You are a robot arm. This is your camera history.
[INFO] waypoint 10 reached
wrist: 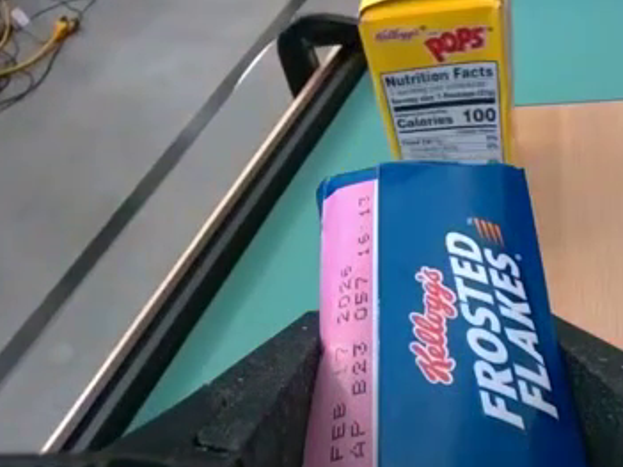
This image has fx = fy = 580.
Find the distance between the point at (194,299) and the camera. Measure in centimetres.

around 31.6 cm

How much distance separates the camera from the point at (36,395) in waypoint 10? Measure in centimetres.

around 146.9 cm

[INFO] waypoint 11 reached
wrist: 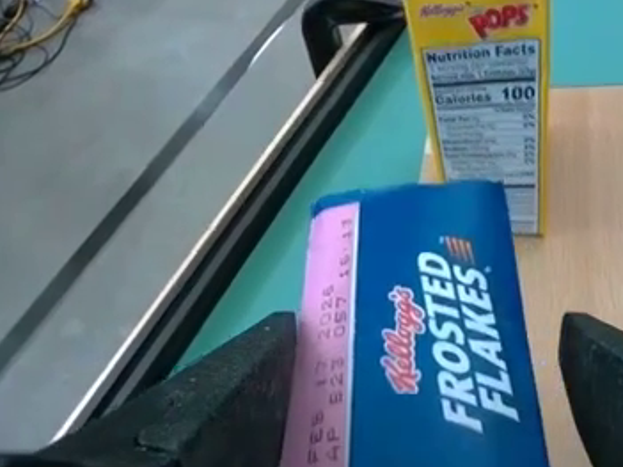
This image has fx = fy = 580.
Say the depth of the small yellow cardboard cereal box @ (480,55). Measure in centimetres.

around 17.6 cm

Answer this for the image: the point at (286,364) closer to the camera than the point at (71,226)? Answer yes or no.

yes

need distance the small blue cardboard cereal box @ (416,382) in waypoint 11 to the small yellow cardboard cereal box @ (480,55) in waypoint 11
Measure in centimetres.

around 12.4 cm

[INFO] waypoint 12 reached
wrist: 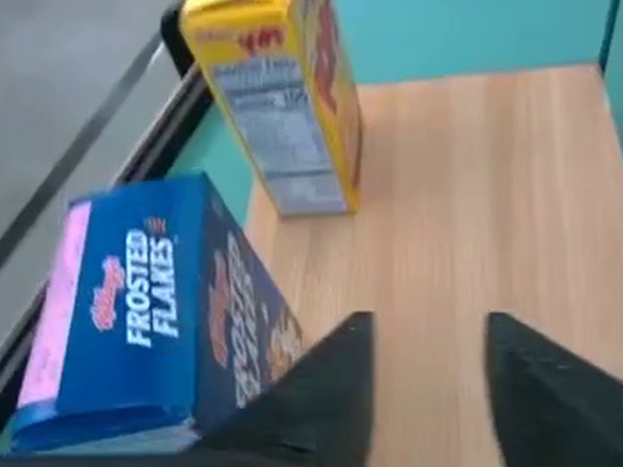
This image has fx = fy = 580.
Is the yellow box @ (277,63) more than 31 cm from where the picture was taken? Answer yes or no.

no

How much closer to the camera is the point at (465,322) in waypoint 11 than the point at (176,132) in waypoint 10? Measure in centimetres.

189.5 cm

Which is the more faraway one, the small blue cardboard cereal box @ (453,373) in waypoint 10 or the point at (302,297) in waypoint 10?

the point at (302,297) in waypoint 10

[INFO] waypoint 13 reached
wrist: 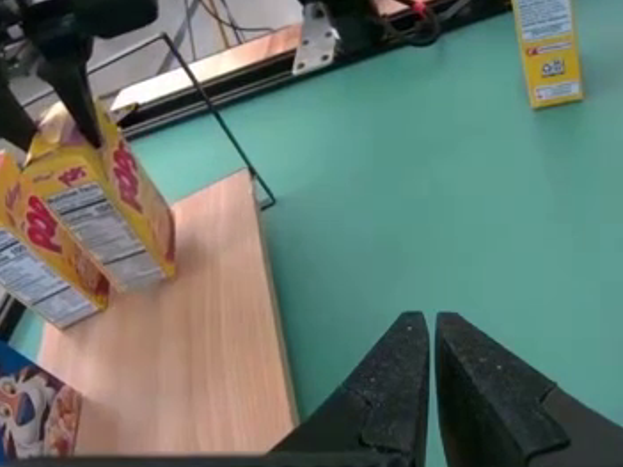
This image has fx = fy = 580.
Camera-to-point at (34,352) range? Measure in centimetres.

around 53.5 cm

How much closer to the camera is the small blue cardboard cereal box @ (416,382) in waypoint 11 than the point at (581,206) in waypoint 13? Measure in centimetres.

29.5 cm

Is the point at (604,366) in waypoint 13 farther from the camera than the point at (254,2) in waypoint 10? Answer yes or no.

no

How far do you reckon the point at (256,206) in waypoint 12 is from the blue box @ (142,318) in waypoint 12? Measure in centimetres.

around 17.9 cm

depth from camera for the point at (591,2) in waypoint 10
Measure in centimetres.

around 39.2 cm

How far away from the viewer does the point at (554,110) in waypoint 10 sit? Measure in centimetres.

around 28.4 cm

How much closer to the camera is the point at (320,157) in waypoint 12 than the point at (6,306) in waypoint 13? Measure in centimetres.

33.4 cm

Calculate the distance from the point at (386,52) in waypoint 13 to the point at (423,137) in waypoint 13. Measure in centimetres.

around 17.3 cm

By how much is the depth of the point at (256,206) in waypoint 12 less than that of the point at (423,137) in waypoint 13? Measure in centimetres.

19.9 cm

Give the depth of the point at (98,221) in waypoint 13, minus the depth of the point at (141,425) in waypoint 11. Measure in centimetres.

35.0 cm

